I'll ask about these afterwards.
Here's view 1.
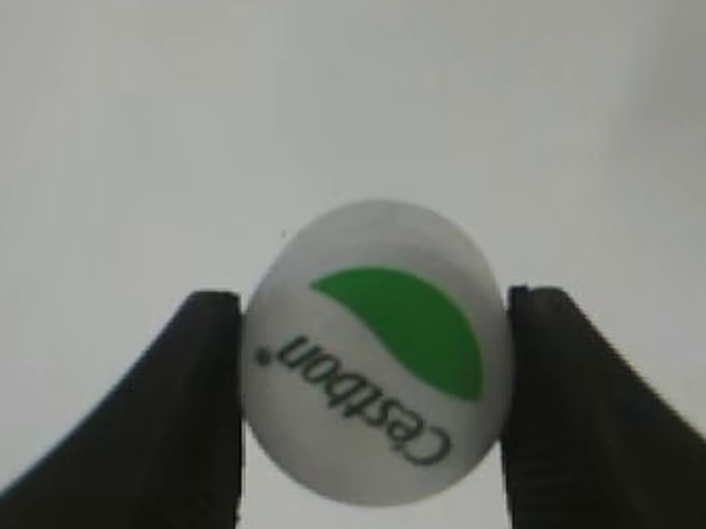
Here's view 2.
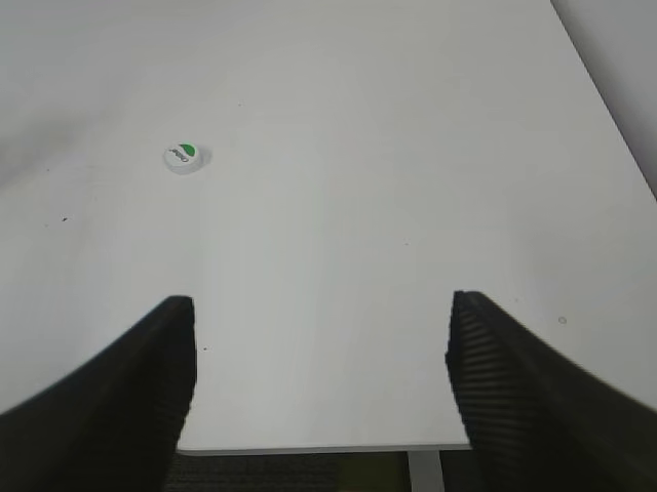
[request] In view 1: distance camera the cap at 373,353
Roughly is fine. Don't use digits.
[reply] Eleven centimetres.
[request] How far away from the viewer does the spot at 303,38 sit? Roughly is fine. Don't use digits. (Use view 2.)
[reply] Fifty-seven centimetres.
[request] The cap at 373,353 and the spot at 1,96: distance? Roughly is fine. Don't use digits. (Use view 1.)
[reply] Ten centimetres.
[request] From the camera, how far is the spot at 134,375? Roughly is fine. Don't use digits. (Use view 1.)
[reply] Ten centimetres.
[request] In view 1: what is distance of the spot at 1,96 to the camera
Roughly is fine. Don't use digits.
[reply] Eighteen centimetres.
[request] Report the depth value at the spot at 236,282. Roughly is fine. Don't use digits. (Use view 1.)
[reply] Eighteen centimetres.
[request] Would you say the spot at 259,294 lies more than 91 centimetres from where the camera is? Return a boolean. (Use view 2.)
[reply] False
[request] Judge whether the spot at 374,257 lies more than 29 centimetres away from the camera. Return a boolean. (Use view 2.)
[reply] True
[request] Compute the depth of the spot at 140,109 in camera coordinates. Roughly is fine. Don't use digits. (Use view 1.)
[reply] Eighteen centimetres.
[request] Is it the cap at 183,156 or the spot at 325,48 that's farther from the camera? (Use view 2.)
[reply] The spot at 325,48.
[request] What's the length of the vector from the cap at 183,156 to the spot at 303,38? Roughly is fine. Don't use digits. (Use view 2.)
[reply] Twenty-two centimetres.
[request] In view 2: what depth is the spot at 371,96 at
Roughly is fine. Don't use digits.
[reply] Fifty-one centimetres.
